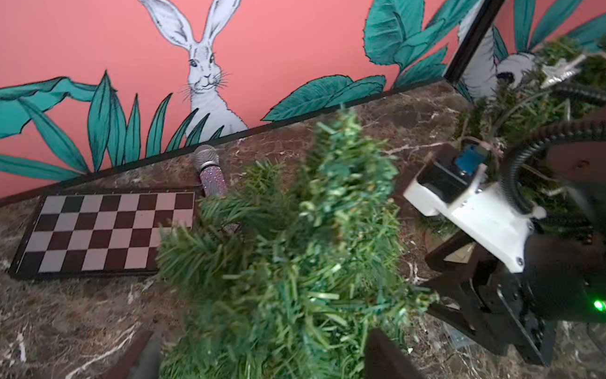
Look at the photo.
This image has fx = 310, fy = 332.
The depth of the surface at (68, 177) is 0.566 m.
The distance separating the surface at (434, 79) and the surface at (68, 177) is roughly 0.905 m.
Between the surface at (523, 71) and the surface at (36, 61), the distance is 0.958 m.
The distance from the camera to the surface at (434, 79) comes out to 0.879 m.
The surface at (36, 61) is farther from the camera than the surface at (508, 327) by 0.157 m.
